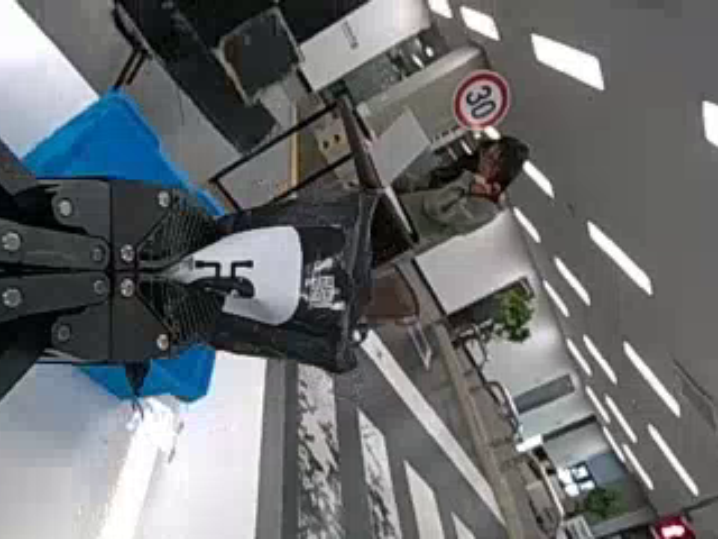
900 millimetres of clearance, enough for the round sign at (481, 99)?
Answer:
yep
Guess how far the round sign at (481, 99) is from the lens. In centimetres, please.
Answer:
Somewhere near 358.0 centimetres.
